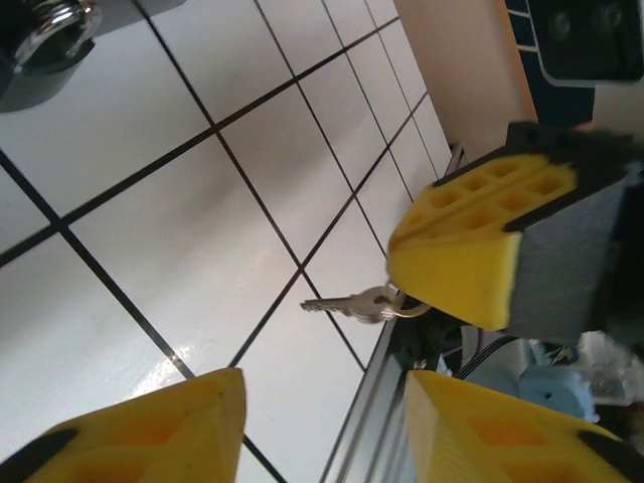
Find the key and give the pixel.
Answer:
[354, 304]

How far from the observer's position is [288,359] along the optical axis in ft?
0.769

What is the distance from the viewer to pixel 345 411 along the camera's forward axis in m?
0.269

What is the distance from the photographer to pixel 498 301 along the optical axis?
118 millimetres

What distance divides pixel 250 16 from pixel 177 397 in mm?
262

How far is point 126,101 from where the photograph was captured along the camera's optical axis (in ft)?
0.594

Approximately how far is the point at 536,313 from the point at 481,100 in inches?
21.18

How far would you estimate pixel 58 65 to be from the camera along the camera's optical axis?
0.127m

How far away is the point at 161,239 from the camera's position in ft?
0.600

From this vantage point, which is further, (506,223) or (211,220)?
(211,220)

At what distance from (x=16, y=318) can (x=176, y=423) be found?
10.3cm

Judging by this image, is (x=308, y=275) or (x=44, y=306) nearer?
(x=44, y=306)

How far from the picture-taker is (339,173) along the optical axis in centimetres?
31.8

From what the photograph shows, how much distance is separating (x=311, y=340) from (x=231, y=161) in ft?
0.396

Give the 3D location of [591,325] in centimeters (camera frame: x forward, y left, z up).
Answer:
(13.2, -9.1, -2.7)

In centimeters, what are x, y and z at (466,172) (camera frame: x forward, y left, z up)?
(15.0, -5.5, 2.7)

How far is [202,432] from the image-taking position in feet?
0.209

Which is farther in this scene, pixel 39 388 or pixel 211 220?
pixel 211 220
